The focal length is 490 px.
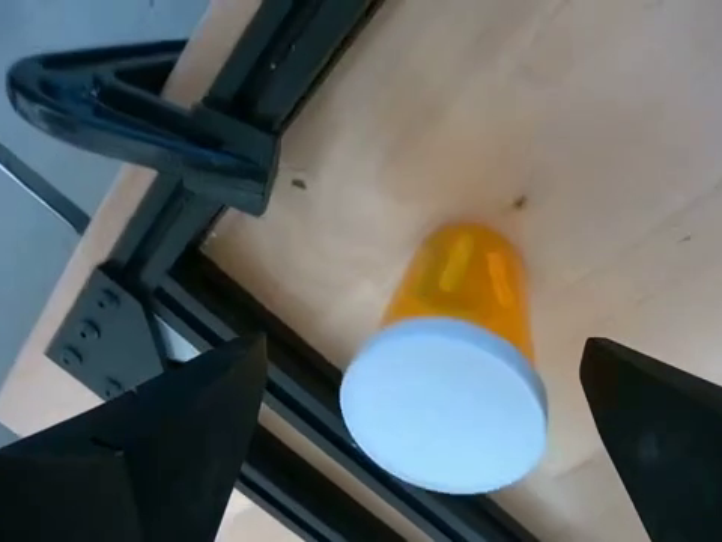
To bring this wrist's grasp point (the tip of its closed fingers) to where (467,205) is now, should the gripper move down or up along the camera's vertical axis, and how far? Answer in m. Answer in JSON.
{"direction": "up", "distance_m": 0.040}

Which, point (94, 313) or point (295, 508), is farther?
point (295, 508)

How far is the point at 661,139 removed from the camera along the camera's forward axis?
12.6 cm

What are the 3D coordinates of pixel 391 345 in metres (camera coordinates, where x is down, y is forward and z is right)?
(0.015, 0.100, 0.006)

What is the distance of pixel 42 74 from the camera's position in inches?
5.45

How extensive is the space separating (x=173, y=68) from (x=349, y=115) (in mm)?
62

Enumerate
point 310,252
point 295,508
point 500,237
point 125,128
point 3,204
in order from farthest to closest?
point 3,204 → point 295,508 → point 310,252 → point 500,237 → point 125,128

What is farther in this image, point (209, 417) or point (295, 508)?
point (295, 508)

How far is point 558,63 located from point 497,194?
0.039m

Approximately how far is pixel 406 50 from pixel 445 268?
0.061m

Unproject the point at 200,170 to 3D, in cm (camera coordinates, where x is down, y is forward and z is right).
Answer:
(-2.7, 13.3, -4.3)

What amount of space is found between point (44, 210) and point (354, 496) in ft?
4.914

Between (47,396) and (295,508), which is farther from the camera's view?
(47,396)

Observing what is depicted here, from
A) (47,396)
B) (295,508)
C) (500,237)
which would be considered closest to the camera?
(500,237)

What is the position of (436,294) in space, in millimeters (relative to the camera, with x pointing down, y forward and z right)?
(6, 118, 19)

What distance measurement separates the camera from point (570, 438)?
7.10 inches

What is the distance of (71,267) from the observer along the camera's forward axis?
210mm

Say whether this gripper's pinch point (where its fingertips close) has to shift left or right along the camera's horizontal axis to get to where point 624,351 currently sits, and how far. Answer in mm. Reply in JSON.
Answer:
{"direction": "right", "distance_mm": 36}

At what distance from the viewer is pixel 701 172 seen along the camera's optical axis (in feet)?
0.417

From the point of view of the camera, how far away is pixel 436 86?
136 mm

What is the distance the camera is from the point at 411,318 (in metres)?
0.102

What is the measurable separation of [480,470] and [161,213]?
123 mm

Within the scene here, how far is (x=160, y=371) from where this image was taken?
189 mm

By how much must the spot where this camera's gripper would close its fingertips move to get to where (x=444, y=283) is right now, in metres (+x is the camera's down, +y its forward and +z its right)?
(-0.017, 0.014, 0.006)

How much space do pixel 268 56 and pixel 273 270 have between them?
0.254 ft

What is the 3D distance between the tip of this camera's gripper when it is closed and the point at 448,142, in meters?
0.067

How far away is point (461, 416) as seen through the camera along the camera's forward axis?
4.00 inches
